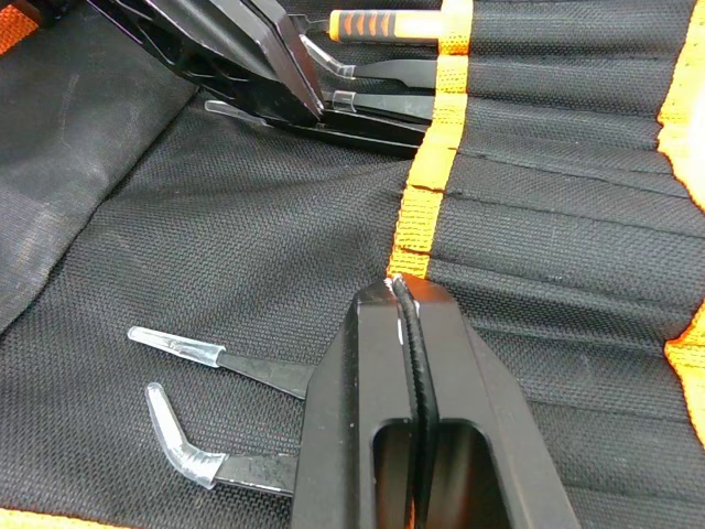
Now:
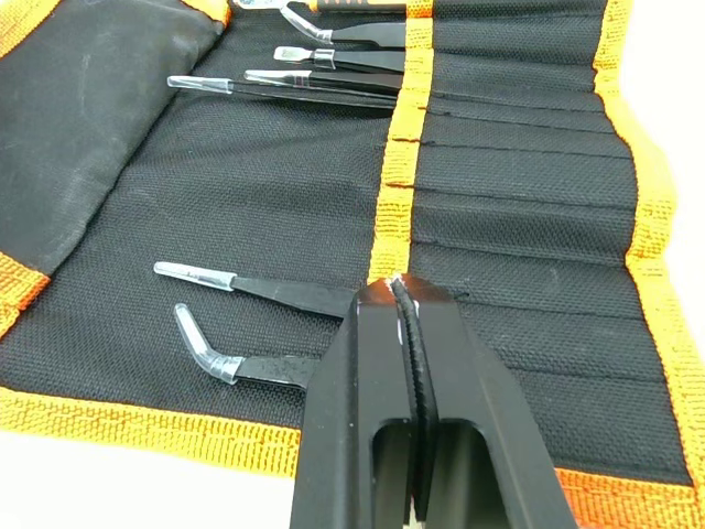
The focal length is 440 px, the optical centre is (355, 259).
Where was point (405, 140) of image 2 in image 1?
[427, 189]
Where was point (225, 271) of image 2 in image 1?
[211, 343]
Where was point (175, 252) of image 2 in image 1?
[152, 315]
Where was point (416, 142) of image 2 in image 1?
[440, 193]
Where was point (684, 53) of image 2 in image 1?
out of view
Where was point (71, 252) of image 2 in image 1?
[29, 309]
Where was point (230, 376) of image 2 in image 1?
[209, 479]
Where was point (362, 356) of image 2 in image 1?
on the gripper
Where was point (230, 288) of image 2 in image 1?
[216, 364]
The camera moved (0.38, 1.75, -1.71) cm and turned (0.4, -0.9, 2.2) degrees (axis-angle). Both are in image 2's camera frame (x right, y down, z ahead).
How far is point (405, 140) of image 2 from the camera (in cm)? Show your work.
Same point in image 1: (427, 189)
Lens distortion: small
With the camera's turn undone = (427, 189) rotated by (-0.4, 0.9, -2.2) degrees = (431, 189)
Disparity in y = 189 - 140 = 49 px
Pixels from centre = 189 - 259 = -70 px
Depth = (focal length * move down - pixels from centre * move ahead) / disparity = (440 * 1.75 - (-70) * (-1.71)) / 49 = (770 - 119.7) / 49 = 650.3 / 49 = 13.3 cm
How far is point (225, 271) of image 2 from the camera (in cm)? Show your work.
Same point in image 1: (211, 343)
Lens distortion: small
With the camera's turn undone = (211, 343) rotated by (-0.4, 0.9, -2.2) degrees = (222, 351)
Disparity in y = 351 - 271 = 80 px
Pixels from centre = 351 - 259 = 92 px
Depth = (focal length * move down - pixels from centre * move ahead) / disparity = (440 * 1.75 - 92 * (-1.71)) / 80 = (770 - (-157.32)) / 80 = 927.32 / 80 = 11.6 cm
